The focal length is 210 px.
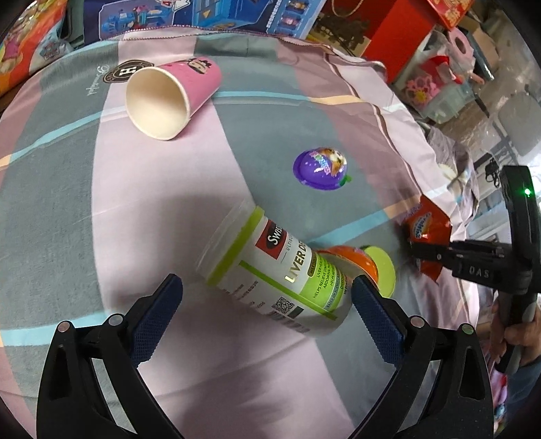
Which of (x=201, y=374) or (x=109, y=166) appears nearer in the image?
(x=201, y=374)

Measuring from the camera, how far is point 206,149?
179mm

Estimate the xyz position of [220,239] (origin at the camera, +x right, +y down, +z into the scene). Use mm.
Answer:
(-24, 10, 100)

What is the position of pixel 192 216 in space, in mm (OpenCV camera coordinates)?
(-58, -2, 149)

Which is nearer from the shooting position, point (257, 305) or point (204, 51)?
point (257, 305)

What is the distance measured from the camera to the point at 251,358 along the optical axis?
0.393 ft

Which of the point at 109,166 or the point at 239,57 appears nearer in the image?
the point at 109,166

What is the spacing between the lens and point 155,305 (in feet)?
0.25

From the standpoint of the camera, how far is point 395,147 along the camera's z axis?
318 mm

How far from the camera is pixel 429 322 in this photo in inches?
7.34

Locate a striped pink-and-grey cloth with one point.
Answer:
[83, 202]

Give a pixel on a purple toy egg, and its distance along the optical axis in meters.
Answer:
(321, 165), 0.193 meters

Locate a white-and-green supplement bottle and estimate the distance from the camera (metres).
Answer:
(281, 267), 0.102 metres

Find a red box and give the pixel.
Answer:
(402,27)

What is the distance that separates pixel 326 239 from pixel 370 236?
6.0cm

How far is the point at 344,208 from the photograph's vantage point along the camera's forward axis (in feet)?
0.68

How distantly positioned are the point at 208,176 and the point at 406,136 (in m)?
0.37

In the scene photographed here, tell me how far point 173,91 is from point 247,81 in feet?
0.43

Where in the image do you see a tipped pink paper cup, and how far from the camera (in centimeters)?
(168, 96), 16.2 centimeters

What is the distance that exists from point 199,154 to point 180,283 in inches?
4.64

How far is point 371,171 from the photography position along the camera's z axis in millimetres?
255

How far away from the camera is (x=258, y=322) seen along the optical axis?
0.13m
